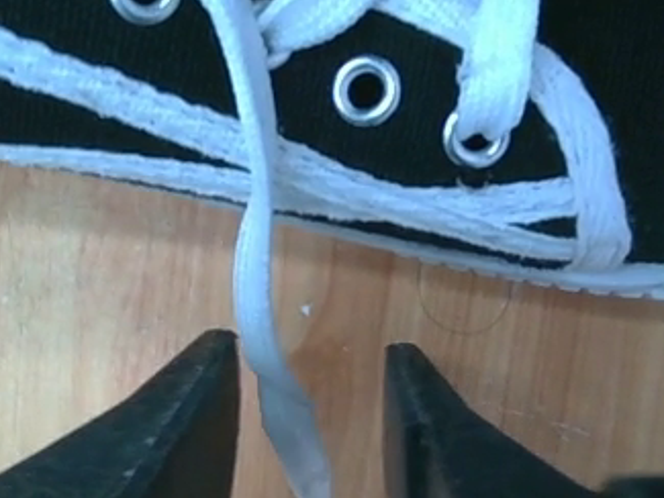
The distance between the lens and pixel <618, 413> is 6.6 inches.
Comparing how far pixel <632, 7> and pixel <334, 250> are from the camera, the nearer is pixel <632, 7>.
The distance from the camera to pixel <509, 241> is 4.7 inches.
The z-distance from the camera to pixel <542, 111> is 4.4 inches.
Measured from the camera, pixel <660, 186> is 4.7 inches away.
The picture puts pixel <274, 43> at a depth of 4.2 inches.
